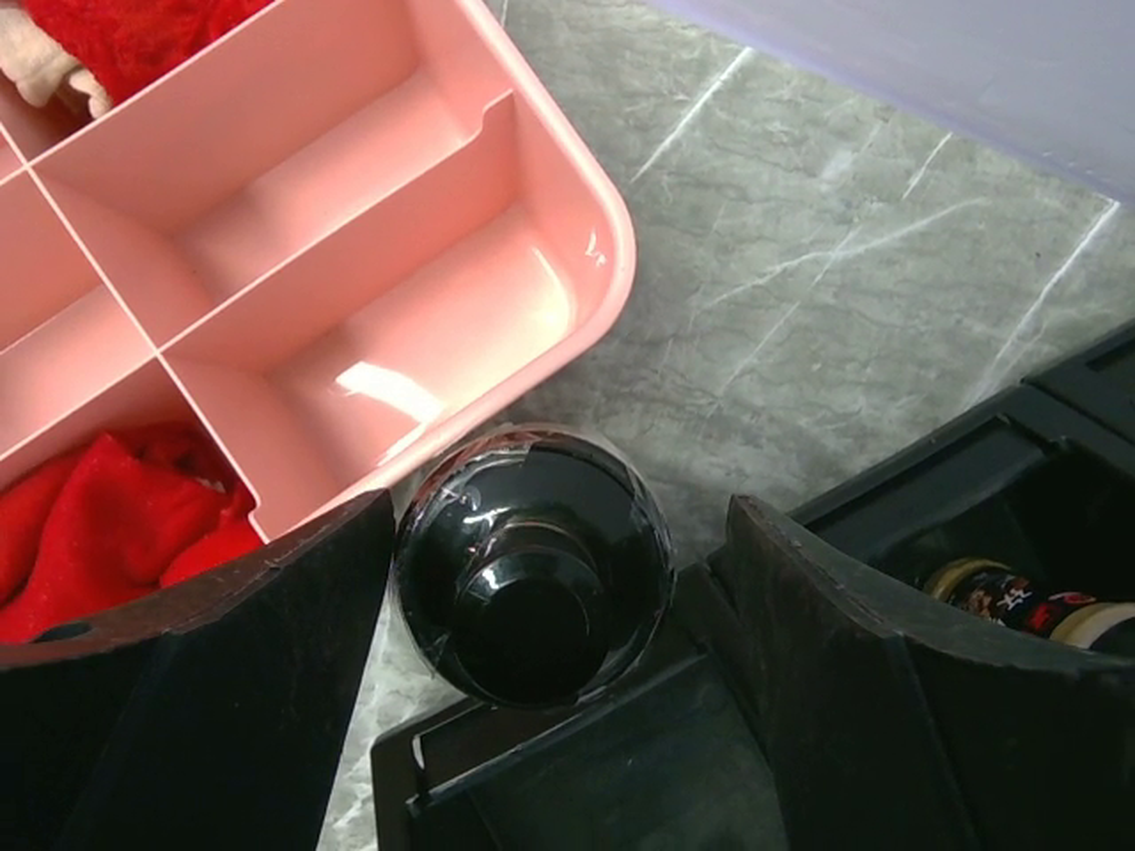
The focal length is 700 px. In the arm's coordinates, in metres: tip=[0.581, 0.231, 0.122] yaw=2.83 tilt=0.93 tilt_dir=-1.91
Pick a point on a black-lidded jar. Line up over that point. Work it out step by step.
Black-lidded jar: pixel (534, 568)
Where the gripper would land: (555, 508)
Gap right in the picture ~ -0.003 m
Gap up in the picture ~ -0.006 m
Picture right, in the arm's axes = (cos(yaw), sin(yaw)) = (cos(2.83), sin(2.83)) = (-0.952, 0.307)
Picture up, in the arm's axes = (-sin(yaw), cos(yaw)) = (-0.307, -0.952)
Move = gap right * picture right + gap up * picture up = -0.003 * (-0.952, 0.307) + (-0.006) * (-0.307, -0.952) = (0.005, 0.005) m
New position = tip + move = (0.581, 0.231) + (0.005, 0.005) = (0.586, 0.236) m
Length of the move = sqrt(0.005**2 + 0.005**2) = 0.007 m
Lined up before the move (within 0.02 m)? 0.007 < 0.02, so yes
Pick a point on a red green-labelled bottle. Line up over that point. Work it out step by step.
Red green-labelled bottle: pixel (979, 585)
Where the gripper would land: (555, 508)
Gap right in the picture ~ 0.136 m
Gap up in the picture ~ -0.031 m
Picture right, in the arm's axes = (cos(yaw), sin(yaw)) = (cos(2.83), sin(2.83)) = (-0.952, 0.307)
Picture up, in the arm's axes = (-sin(yaw), cos(yaw)) = (-0.307, -0.952)
Move = gap right * picture right + gap up * picture up = 0.136 * (-0.952, 0.307) + (-0.031) * (-0.307, -0.952) = (-0.120, 0.071) m
New position = tip + move = (0.581, 0.231) + (-0.120, 0.071) = (0.461, 0.302) m
Length of the move = sqrt((-0.120)**2 + 0.071**2) = 0.139 m
Lined up before the move (within 0.02 m)? 0.139 >= 0.02, so no
